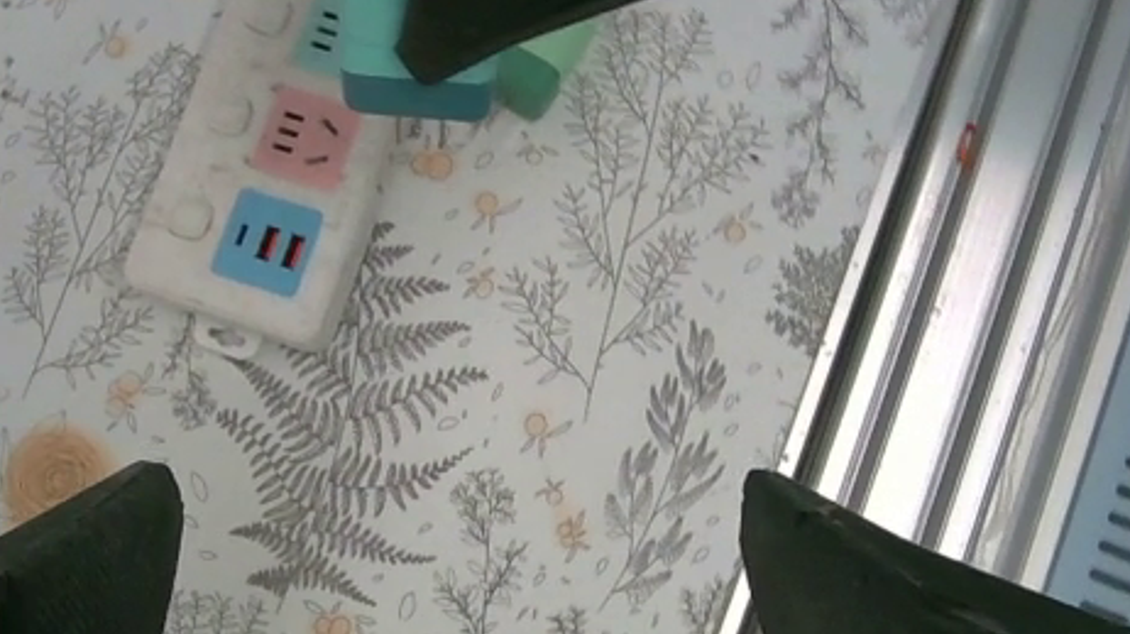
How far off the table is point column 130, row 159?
approx. 0 inches
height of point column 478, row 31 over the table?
approx. 6 inches
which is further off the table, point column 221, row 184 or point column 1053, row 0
point column 221, row 184
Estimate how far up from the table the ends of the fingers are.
approx. 9 inches
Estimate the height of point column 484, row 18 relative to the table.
approx. 6 inches
